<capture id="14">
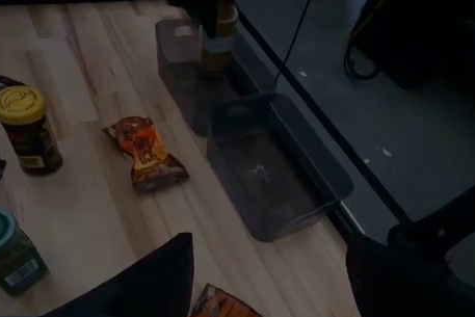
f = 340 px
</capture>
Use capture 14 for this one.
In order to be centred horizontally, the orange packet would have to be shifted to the right.
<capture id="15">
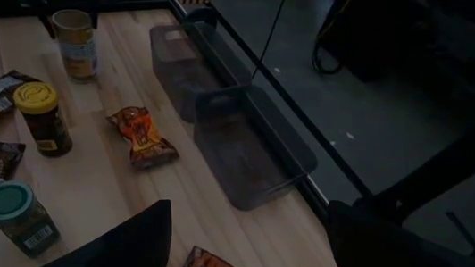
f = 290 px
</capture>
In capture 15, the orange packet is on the left.
